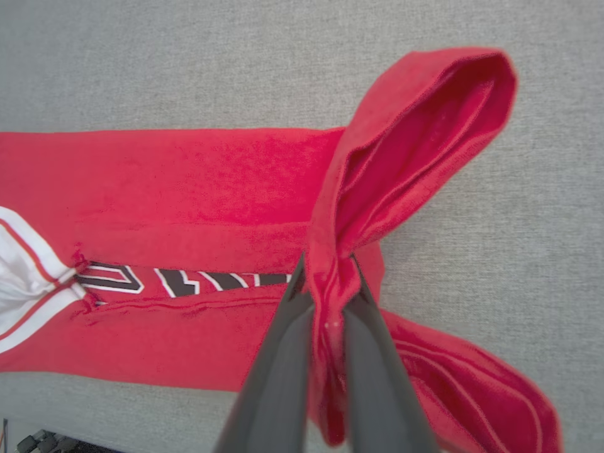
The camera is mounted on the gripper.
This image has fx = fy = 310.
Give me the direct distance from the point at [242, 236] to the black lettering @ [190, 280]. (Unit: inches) Approximately 1.7 inches
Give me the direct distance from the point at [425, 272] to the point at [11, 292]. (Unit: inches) Approximately 9.9 inches
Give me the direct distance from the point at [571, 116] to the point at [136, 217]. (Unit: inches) Approximately 10.1 inches
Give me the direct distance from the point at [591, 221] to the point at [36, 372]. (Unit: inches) Approximately 14.1 inches
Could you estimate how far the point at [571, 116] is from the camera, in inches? Approximately 5.9 inches
